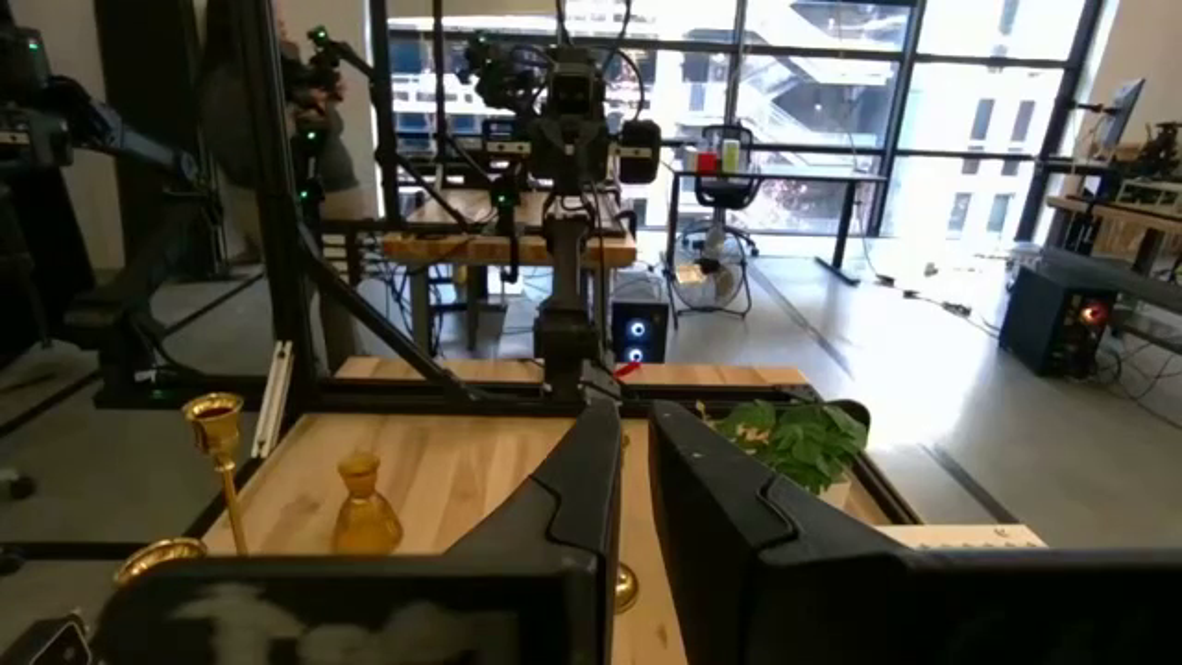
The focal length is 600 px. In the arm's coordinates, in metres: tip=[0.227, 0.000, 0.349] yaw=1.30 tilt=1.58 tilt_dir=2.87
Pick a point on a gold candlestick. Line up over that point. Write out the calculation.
Gold candlestick: at (211, 412)
Spot straight below the gripper: below the image
Offset right in the image ≈ -0.236 m
Offset up in the image ≈ 0.221 m
Image right, in the arm's axes = (cos(yaw), sin(yaw)) = (cos(1.30), sin(1.30)) = (0.267, 0.964)
Image up, in the arm's axes = (-sin(yaw), cos(yaw)) = (-0.964, 0.267)
Move = offset right * image right + offset up * image up = -0.236 * (0.267, 0.964) + 0.221 * (-0.964, 0.267) = (-0.276, -0.168) m
New position = tip + move = (0.227, 0.000) + (-0.276, -0.168) = (-0.049, -0.168) m
Distance to move = sqrt((-0.276)^2 + (-0.168)^2) = 0.323 m
Lined up before the move (within 0.02 m)? 0.323 >= 0.02, so no
